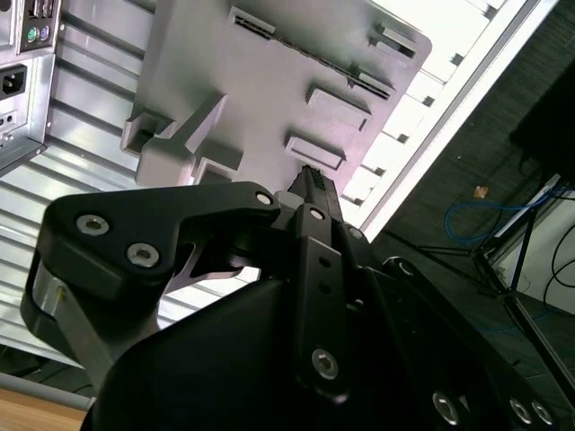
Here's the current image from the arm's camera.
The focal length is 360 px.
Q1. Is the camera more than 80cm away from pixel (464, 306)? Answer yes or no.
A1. yes

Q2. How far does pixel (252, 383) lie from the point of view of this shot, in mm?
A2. approx. 64mm

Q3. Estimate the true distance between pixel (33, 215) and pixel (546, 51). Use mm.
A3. approx. 1327mm

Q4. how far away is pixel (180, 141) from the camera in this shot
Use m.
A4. approx. 0.216m

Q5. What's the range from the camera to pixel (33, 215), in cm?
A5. approx. 40.4cm

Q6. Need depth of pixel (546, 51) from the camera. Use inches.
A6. approx. 41.0in

